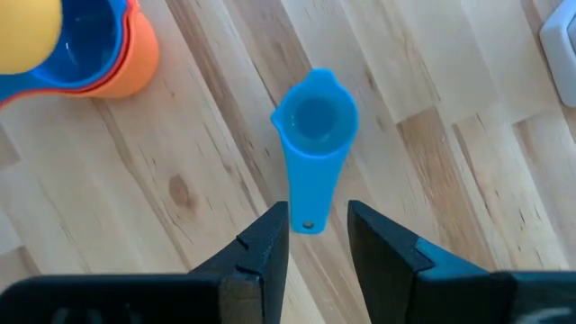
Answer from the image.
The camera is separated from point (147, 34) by 0.221 meters.
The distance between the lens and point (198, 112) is 0.254 meters.
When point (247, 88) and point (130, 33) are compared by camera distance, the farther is point (247, 88).
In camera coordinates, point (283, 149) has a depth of 0.231 meters.
